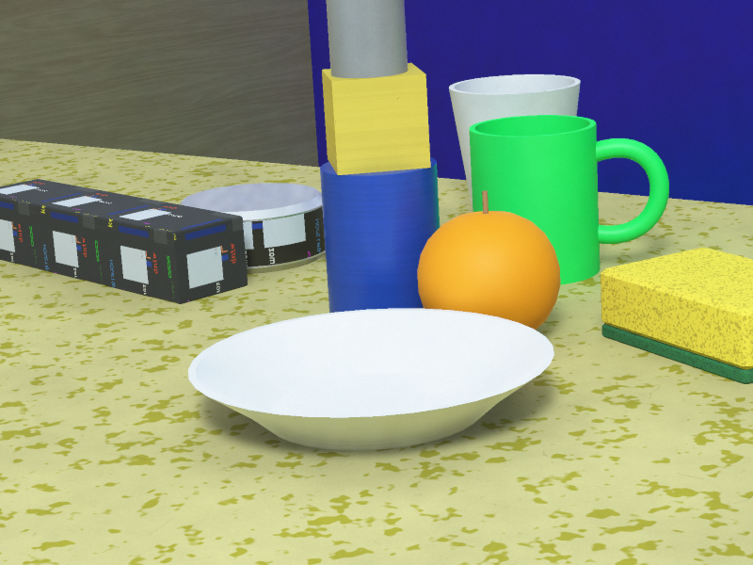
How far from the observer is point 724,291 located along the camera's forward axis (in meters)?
0.75

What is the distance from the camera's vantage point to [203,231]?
2.994ft

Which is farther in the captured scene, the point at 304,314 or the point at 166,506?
the point at 304,314

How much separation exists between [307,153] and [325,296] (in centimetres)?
407.5

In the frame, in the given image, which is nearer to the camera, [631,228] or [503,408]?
[503,408]

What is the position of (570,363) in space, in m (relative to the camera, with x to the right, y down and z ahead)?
(0.085, 0.036, 0.772)

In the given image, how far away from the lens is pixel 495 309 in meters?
0.78

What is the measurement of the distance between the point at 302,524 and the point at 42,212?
42.5 centimetres

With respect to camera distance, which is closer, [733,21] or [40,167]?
[40,167]

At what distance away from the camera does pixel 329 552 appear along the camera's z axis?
1.925ft

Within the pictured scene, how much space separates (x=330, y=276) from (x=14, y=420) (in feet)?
0.57

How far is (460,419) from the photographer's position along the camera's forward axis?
0.68m

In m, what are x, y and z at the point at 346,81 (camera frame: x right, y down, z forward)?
(-0.014, -0.092, 0.805)

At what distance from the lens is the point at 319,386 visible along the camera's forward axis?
2.457 feet

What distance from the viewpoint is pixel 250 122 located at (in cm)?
479.0

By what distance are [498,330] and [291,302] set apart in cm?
17.4

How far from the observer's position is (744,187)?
4.06 meters
